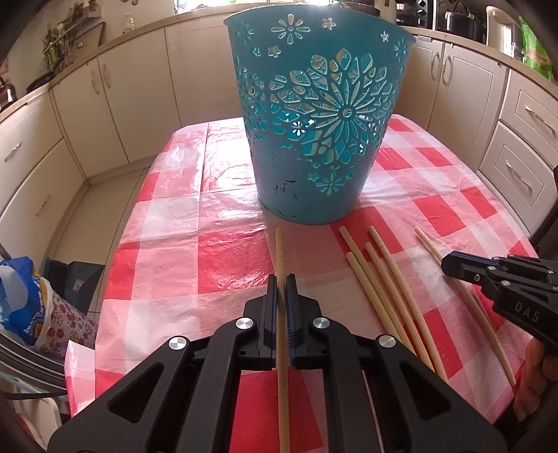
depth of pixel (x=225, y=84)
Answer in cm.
81.0 cm from the camera.
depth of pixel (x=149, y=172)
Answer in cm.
23.9 cm from the camera.
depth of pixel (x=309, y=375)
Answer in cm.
10.0 cm from the camera.
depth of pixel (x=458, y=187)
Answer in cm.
22.3 cm from the camera.
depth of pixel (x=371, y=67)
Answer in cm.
8.0 cm from the camera.
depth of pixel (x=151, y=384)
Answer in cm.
4.6 cm from the camera.
